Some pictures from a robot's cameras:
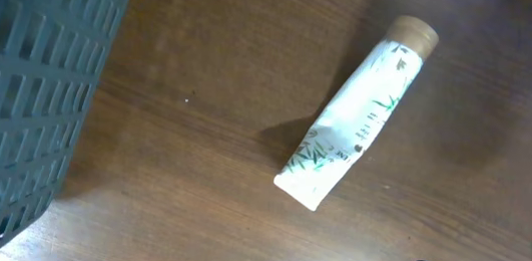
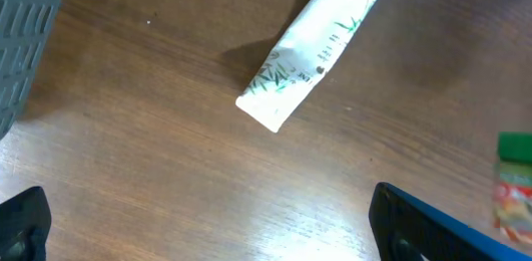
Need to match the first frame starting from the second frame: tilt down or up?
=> Up
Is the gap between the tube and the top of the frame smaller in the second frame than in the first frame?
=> Yes
